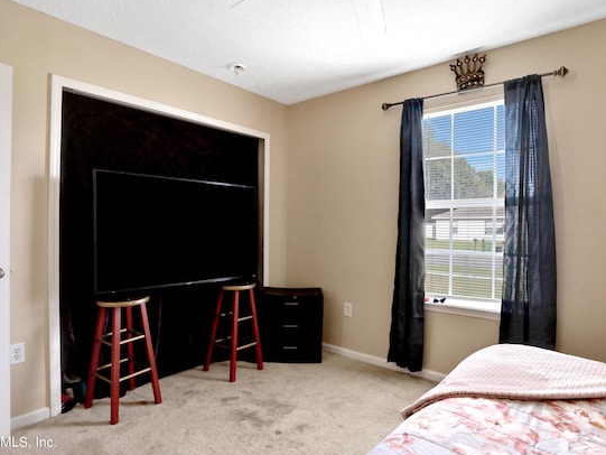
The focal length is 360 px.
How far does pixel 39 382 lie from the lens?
212 cm

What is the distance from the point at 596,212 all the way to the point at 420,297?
4.08 ft

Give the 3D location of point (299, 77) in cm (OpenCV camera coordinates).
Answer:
(-3, -132, 313)

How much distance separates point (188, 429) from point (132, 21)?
254 cm

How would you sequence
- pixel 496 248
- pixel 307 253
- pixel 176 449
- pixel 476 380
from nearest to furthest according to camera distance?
1. pixel 476 380
2. pixel 176 449
3. pixel 496 248
4. pixel 307 253

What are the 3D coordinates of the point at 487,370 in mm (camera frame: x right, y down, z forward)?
(787, 610, 1561)

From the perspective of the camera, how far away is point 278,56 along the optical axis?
2.73 meters

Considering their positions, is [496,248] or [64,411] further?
[496,248]

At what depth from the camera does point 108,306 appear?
216 centimetres

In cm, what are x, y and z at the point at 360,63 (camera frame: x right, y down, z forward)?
(45, -132, 287)

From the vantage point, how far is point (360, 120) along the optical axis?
3.30 meters

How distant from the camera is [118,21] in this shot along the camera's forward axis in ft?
7.30

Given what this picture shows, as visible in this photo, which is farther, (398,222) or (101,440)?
(398,222)

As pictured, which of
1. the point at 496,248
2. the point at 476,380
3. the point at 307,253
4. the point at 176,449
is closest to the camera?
the point at 476,380

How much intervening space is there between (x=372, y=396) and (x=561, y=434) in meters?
1.58

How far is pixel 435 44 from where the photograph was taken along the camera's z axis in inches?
101

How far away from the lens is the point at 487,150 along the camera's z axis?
2.75 m

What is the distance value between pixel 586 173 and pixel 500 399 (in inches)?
67.2

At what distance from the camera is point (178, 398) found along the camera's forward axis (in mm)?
2453

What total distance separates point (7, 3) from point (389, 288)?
3268mm

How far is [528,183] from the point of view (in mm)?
2410

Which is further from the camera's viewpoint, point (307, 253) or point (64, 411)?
point (307, 253)

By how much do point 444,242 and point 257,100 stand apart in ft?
7.22
